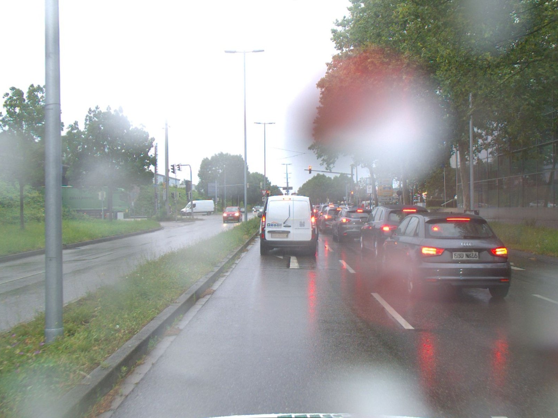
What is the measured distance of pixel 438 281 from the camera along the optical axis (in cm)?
914

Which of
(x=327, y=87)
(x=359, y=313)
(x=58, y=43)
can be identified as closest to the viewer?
(x=58, y=43)

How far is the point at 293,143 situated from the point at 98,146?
33843mm

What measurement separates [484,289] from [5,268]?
16.8 m

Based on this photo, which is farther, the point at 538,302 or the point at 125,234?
the point at 125,234

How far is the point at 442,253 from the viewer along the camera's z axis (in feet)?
30.0

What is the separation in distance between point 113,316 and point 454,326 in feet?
17.6

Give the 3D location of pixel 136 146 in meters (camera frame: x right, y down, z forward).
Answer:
(-10.93, -4.56, 43.40)

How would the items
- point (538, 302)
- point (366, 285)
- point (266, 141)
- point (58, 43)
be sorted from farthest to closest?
point (266, 141), point (366, 285), point (538, 302), point (58, 43)

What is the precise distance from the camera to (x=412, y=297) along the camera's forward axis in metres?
9.30

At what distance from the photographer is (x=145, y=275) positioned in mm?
9651

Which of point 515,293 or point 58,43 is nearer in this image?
point 58,43

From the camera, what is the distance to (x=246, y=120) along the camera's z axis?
110ft

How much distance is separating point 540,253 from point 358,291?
9.69m

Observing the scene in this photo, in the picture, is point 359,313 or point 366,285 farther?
point 366,285

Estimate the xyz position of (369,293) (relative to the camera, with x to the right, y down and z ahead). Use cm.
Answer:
(159, 140, 978)

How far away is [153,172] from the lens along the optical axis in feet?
141

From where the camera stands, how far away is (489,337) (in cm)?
899

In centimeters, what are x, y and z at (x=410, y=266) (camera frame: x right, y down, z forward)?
(227, 96, 970)

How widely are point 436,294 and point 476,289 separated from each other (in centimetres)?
68

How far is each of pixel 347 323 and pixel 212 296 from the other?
2.95 metres

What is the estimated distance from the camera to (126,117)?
4522cm

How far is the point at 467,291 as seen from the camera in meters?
9.22
